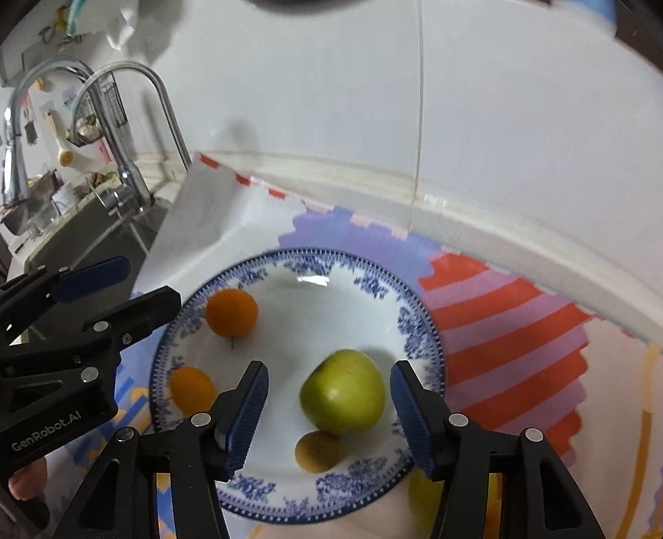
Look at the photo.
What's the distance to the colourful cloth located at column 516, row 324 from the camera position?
18.7 cm
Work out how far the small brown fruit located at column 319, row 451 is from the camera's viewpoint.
12.4 cm
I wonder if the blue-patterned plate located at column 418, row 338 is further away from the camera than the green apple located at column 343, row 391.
yes
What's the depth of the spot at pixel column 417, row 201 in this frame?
24.3 cm
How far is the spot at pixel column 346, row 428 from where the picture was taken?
12.5 cm
